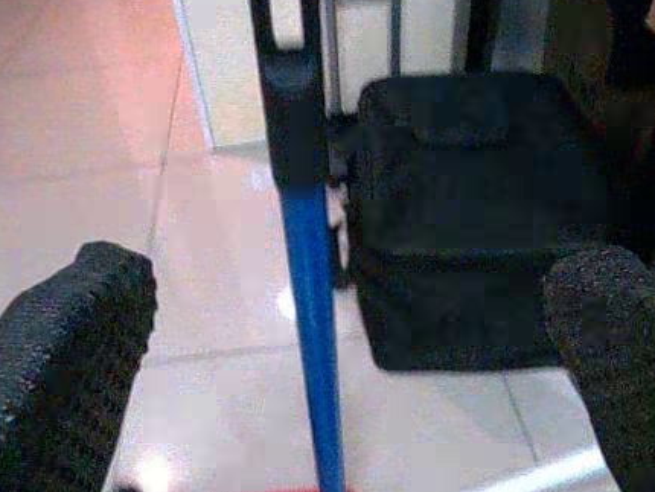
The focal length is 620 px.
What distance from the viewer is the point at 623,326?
84mm

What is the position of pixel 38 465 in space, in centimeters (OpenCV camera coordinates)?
(-3.0, 2.3, 6.4)

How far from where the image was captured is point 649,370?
0.078 m

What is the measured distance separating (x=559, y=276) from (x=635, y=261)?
0.041 ft

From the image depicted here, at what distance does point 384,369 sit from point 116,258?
0.858 m

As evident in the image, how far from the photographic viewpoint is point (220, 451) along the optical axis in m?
0.853

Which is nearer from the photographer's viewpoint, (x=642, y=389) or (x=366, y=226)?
(x=642, y=389)

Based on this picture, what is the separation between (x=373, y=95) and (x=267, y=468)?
23.73 inches

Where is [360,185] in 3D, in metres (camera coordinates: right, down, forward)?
(0.048, -0.087, 0.886)

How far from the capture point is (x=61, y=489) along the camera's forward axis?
6.9 cm

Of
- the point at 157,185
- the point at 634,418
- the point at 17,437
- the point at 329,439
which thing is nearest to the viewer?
the point at 17,437

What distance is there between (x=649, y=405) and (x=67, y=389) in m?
0.070

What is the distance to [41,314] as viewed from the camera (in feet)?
0.241

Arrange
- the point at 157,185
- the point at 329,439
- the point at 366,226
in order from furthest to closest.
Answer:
the point at 157,185
the point at 366,226
the point at 329,439

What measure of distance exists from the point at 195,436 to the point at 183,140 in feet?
2.413

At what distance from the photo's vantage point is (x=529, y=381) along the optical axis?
0.894m

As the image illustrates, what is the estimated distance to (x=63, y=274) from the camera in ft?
0.277

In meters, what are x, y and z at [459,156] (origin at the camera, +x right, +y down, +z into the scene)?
(0.193, -0.130, 0.902)

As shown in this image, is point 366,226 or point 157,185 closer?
point 366,226

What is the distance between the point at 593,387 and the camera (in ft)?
0.307

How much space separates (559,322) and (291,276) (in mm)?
167

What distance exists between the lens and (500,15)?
1179 millimetres
